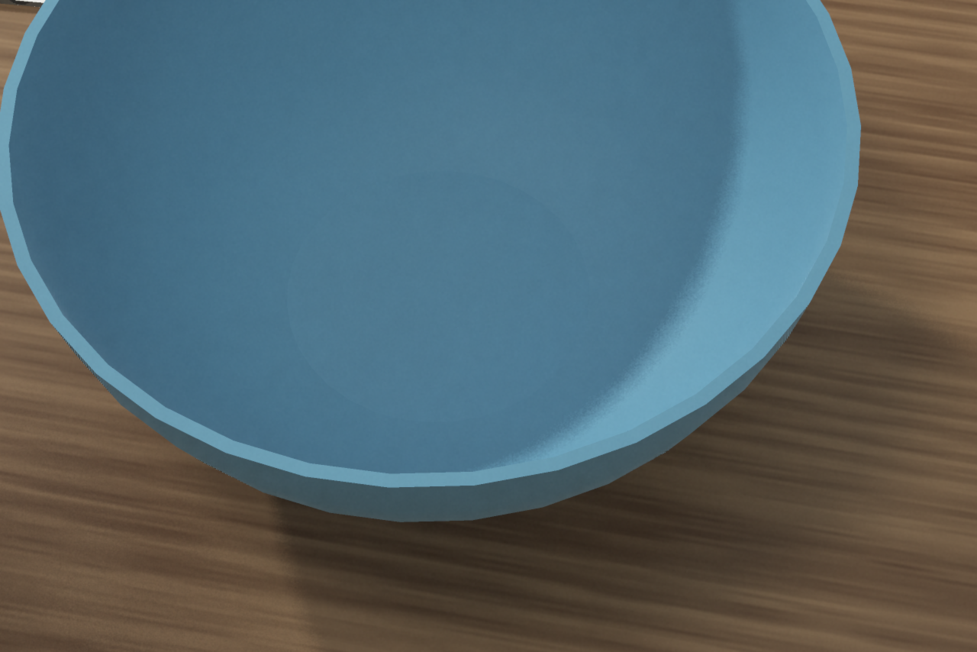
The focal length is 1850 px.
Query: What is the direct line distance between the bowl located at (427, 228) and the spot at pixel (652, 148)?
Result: 6.1 cm
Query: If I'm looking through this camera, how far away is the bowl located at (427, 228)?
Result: 47.8 cm
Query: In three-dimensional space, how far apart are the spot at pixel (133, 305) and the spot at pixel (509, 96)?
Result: 11.8 cm
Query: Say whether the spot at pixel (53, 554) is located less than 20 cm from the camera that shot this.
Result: no
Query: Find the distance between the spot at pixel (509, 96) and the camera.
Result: 48.9 cm
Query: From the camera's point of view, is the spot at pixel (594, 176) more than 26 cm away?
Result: yes
